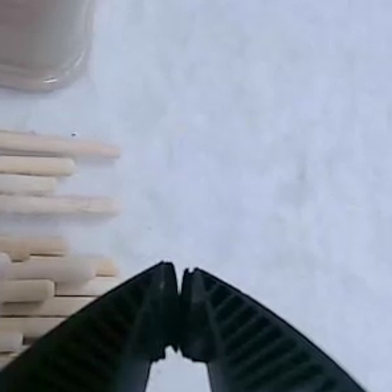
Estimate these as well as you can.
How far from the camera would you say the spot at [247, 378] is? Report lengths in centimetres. 9.8
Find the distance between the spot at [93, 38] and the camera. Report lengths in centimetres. 22.4
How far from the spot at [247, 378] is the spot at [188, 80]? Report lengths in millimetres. 149
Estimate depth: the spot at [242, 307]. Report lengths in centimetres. 11.9
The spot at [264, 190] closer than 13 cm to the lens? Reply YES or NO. NO
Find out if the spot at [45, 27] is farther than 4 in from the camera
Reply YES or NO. YES
